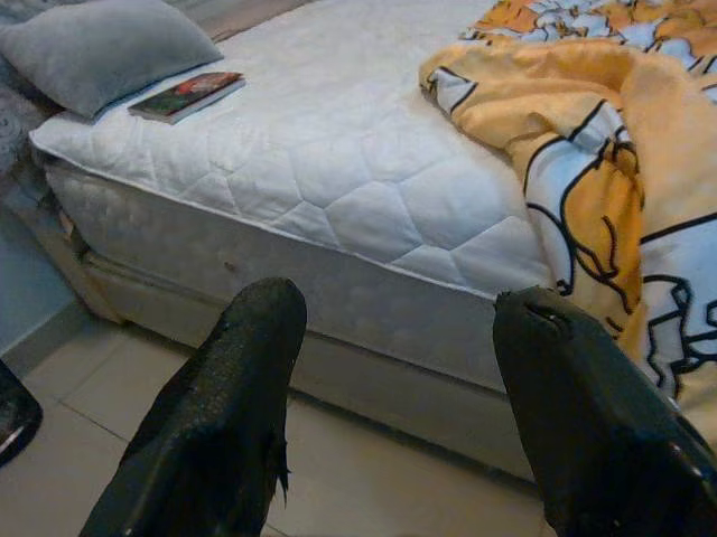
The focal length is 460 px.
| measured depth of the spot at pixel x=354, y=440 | 90.3 cm |
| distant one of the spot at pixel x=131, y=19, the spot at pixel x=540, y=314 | the spot at pixel x=131, y=19 |
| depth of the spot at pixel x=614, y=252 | 44.6 cm |
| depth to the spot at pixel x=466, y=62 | 62.1 cm |
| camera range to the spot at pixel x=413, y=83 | 77.1 cm |
